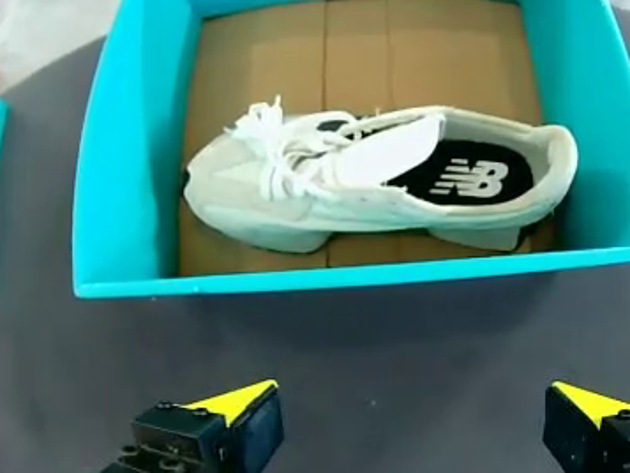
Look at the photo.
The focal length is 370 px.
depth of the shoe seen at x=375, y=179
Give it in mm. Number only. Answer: 203
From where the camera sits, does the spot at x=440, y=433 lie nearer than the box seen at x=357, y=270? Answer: Nope.
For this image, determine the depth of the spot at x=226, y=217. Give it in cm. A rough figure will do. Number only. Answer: 27
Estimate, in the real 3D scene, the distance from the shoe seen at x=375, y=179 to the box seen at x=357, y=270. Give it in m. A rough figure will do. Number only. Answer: 0.06
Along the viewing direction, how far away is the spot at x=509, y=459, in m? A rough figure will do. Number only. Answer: 0.27
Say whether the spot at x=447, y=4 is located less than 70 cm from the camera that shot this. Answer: Yep.
